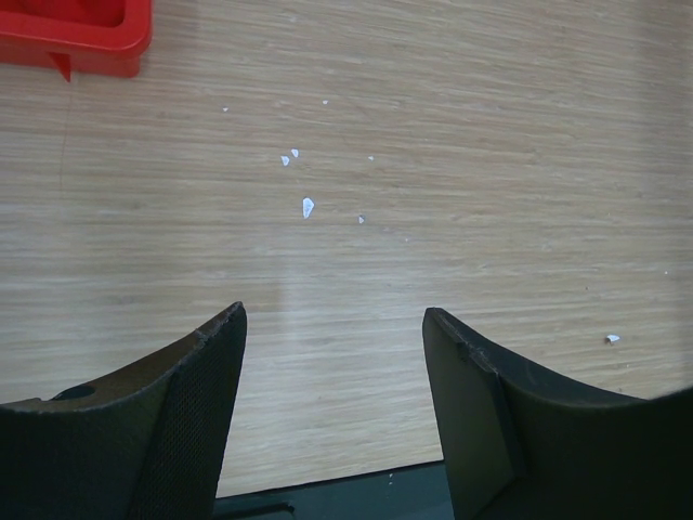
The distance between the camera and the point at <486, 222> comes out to 15.6 inches.
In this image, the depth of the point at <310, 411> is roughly 13.5 inches.
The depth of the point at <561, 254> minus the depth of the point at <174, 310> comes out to 4.2 inches.
